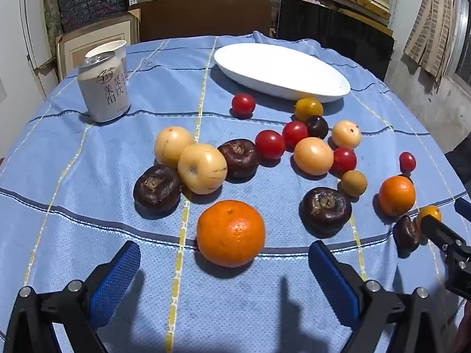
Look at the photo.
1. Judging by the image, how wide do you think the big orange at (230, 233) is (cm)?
I'd estimate 4.4 cm.
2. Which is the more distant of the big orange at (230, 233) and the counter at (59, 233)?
The counter, I'd say.
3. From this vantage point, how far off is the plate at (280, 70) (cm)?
Its depth is about 35.5 cm.
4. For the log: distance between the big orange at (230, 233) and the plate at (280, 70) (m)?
Around 0.369 m.
